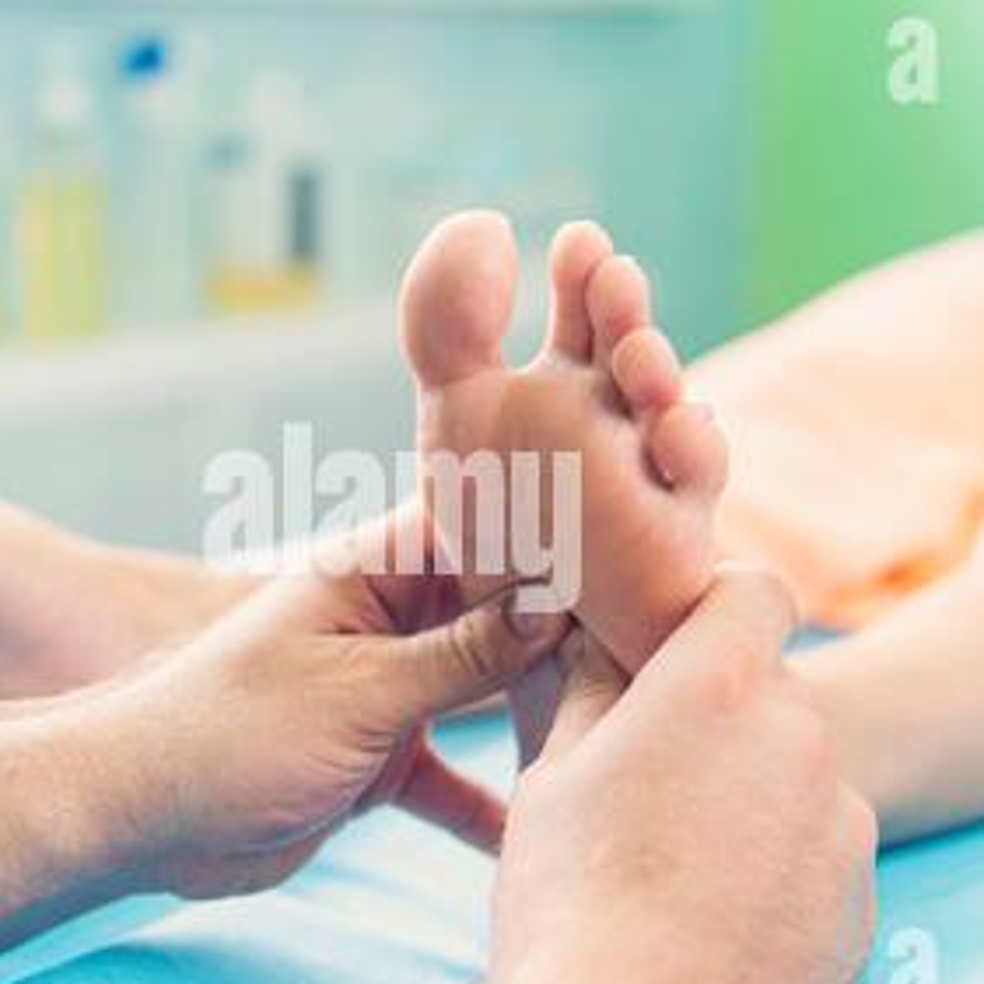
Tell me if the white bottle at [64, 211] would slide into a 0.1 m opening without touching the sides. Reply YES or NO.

YES

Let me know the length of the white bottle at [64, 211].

Around 0.19 m

